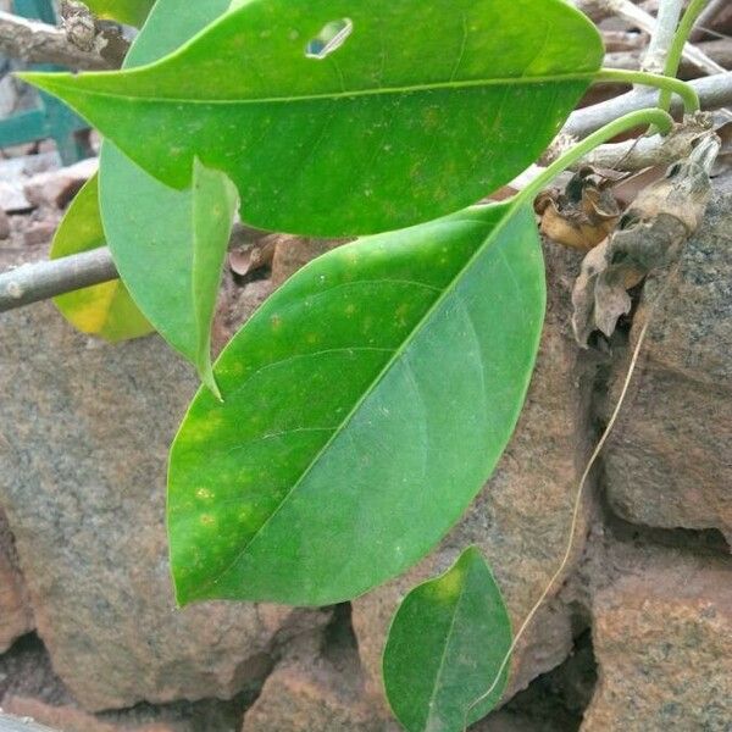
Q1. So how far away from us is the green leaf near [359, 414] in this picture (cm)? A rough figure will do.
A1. Around 30 centimetres.

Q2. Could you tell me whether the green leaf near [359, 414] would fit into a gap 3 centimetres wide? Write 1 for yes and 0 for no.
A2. 0

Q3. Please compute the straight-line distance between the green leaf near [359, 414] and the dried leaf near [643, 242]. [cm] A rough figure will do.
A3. Looks like 7 centimetres.

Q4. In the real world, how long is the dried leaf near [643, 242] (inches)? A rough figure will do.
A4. Best guess, 2 inches.

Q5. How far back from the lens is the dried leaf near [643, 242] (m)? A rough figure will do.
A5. Somewhere near 0.30 metres.

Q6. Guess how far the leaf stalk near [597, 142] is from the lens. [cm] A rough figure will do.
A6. About 30 centimetres from the camera.

